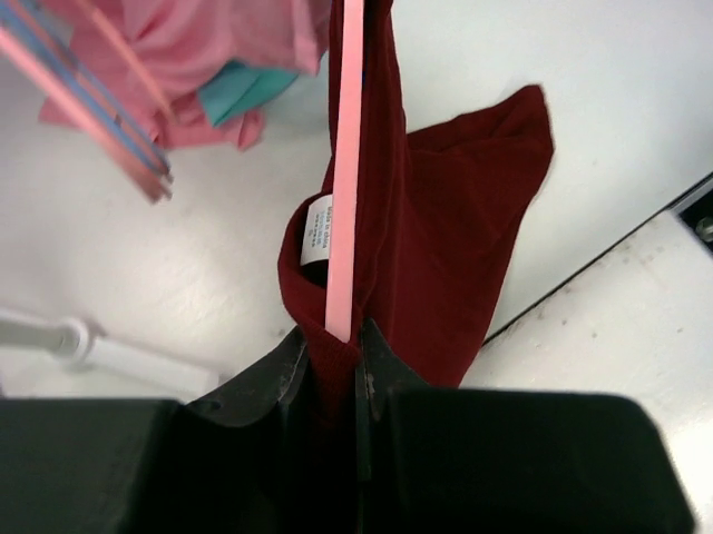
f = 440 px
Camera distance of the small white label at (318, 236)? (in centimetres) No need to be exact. The small white label at (318, 236) sits about 14 centimetres away.
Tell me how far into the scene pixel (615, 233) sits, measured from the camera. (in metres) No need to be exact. Depth: 0.52 metres.
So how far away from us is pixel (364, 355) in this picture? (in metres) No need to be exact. Roughly 0.10 metres.
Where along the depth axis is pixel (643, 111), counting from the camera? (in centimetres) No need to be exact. The depth is 55 centimetres.
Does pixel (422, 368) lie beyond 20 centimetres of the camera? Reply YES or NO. YES.
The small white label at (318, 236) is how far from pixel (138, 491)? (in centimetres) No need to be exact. About 12 centimetres apart.
